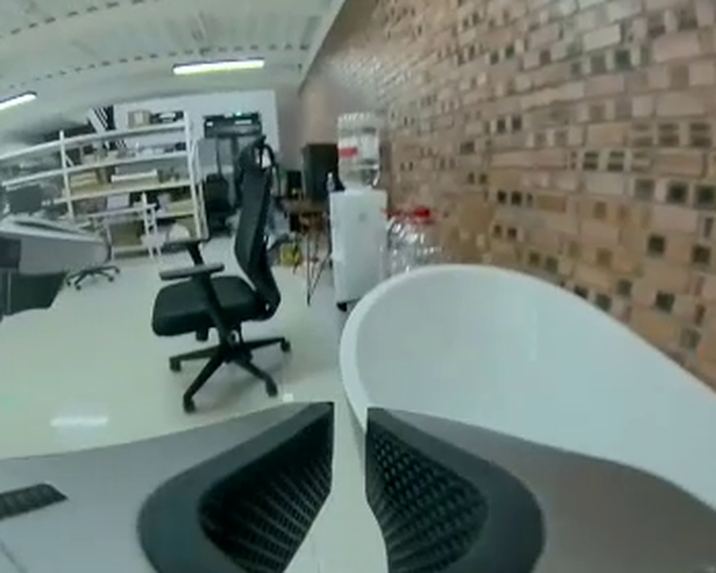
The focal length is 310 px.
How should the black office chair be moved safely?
It should be pushed slowly and steadily by its backrest or armrests so that it rolls on its casters without tipping.
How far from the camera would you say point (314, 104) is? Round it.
about 3.6 metres
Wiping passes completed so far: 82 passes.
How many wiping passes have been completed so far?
A total of 82 passes have been completed so far.
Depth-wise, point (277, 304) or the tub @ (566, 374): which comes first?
the tub @ (566, 374)
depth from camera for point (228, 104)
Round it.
about 4.3 metres
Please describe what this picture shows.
The picture shows a bright indoor workspace viewed from behind a two-fingered gripper, with a white tub, a brick-patterned wall, a black office chair and shelving in the background.
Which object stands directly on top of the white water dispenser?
A clear water bottle stands on top of the white dispenser.
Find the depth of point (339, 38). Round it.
about 2.3 metres
